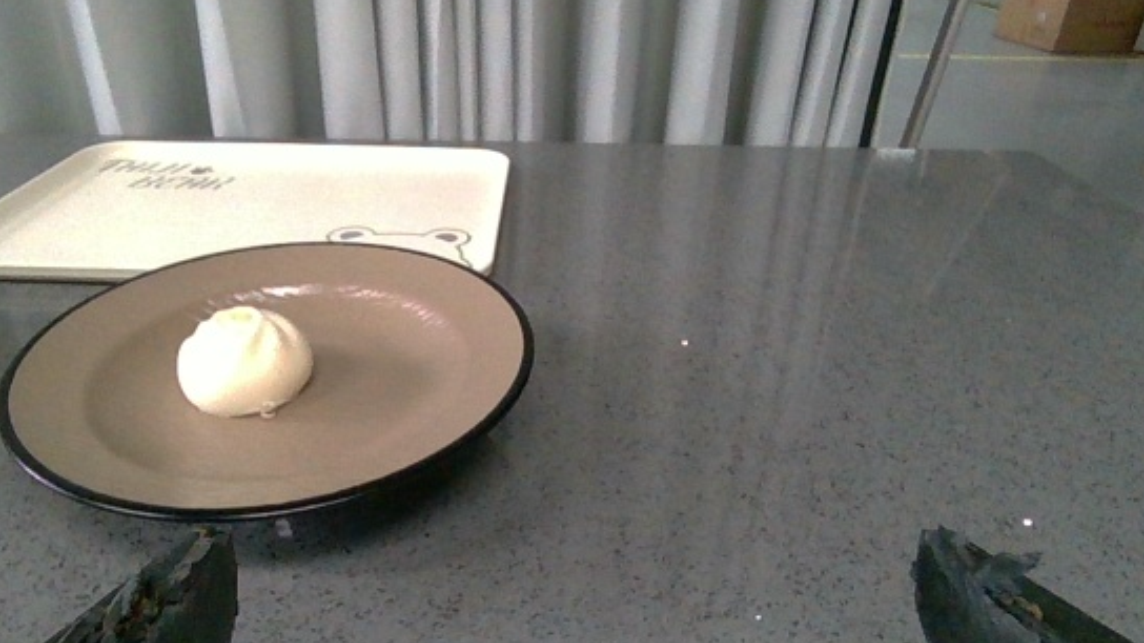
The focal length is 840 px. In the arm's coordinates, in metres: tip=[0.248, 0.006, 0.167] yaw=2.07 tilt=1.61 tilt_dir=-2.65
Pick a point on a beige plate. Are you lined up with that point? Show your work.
Beige plate: at (423, 347)
Where the gripper would land if it went straight down: below the picture
Gap right in the picture ≈ -0.042 m
Gap up in the picture ≈ 0.284 m
Picture right, in the arm's axes = (cos(yaw), sin(yaw)) = (cos(2.07), sin(2.07)) = (-0.479, 0.878)
Picture up, in the arm's axes = (-sin(yaw), cos(yaw)) = (-0.878, -0.479)
Move = gap right * picture right + gap up * picture up = -0.042 * (-0.479, 0.878) + 0.284 * (-0.878, -0.479) = (-0.229, -0.173) m
Goal = tip + move = (0.248, 0.006) + (-0.229, -0.173) = (0.019, -0.167) m
Length of the move = sqrt((-0.229)^2 + (-0.173)^2) = 0.287 m
Lined up (within 0.02 m)? 0.287 >= 0.02, so no
